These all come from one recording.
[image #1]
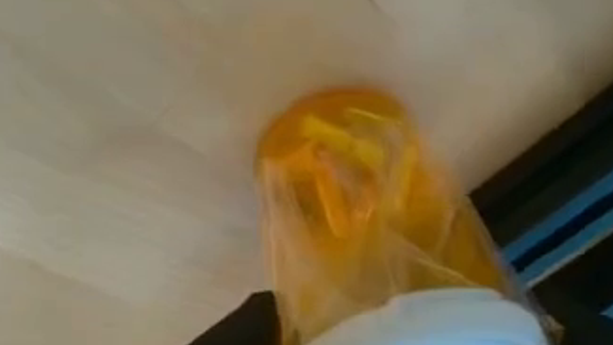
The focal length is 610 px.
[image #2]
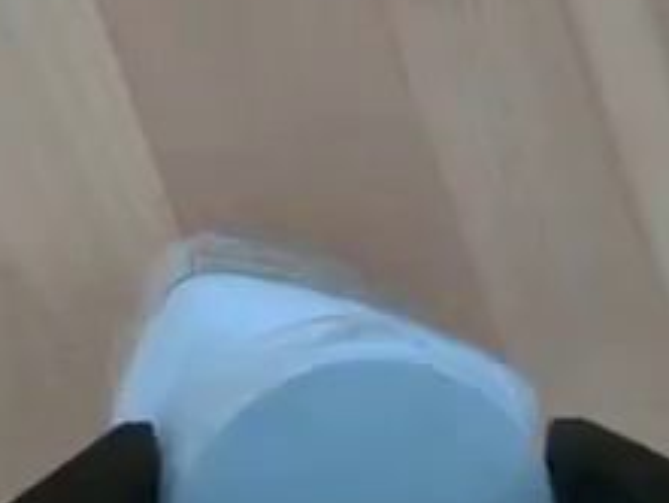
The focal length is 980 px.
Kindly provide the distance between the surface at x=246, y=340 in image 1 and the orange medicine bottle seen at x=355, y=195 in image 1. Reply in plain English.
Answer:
The real-world distance between the surface at x=246, y=340 in image 1 and the orange medicine bottle seen at x=355, y=195 in image 1 is approximately 3.2 cm.
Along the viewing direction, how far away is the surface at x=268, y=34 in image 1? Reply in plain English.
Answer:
Measured from the camera, the surface at x=268, y=34 in image 1 is 11.6 cm away.
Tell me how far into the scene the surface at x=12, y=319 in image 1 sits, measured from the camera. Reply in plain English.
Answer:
The camera is separated from the surface at x=12, y=319 in image 1 by 14.7 cm.
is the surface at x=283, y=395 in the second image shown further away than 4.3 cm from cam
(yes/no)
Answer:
yes
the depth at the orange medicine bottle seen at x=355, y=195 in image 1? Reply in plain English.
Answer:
From where the picture was taken, the orange medicine bottle seen at x=355, y=195 in image 1 is about 10.5 cm away.
